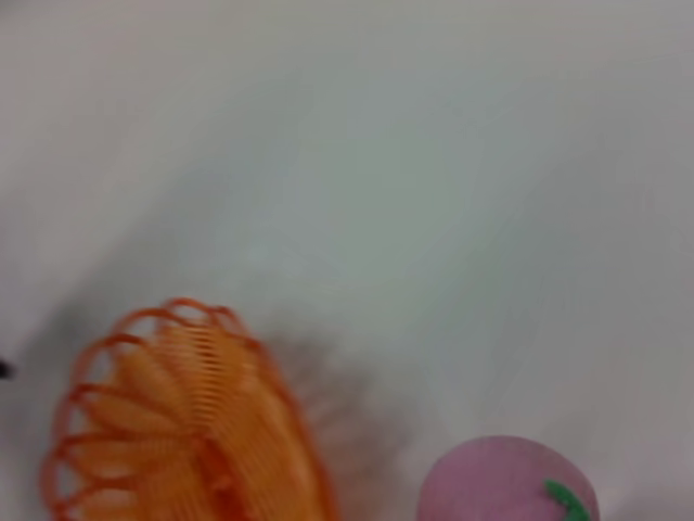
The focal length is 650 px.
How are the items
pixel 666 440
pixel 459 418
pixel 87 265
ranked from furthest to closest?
pixel 87 265, pixel 459 418, pixel 666 440

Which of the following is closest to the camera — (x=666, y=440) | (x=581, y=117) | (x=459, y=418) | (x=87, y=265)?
(x=666, y=440)

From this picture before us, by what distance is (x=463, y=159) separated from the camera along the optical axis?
329 millimetres

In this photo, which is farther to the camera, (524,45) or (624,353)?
(524,45)

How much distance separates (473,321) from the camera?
288 millimetres

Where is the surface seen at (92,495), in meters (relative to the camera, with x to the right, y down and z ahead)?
(-0.117, 0.105, 0.297)

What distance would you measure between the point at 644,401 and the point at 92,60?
0.460 metres

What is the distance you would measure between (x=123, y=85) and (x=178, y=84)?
2.17 inches

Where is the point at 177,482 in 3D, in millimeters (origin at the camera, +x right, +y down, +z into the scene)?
(-81, 101, 305)

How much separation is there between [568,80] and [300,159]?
0.486 feet

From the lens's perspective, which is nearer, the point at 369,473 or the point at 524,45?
the point at 369,473

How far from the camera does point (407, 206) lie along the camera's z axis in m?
0.330

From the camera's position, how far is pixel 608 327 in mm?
264

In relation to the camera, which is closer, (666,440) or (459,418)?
(666,440)

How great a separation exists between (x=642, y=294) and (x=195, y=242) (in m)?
0.239

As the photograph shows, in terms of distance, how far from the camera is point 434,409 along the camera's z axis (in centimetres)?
27.8

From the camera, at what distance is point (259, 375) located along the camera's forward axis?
284 mm

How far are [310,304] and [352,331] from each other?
29mm

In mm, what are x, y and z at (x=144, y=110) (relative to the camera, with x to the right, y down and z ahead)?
(-145, -105, 459)

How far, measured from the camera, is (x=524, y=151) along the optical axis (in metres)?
0.316

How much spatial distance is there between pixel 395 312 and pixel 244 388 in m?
0.078

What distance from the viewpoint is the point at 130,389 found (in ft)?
1.054

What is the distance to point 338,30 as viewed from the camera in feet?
1.348
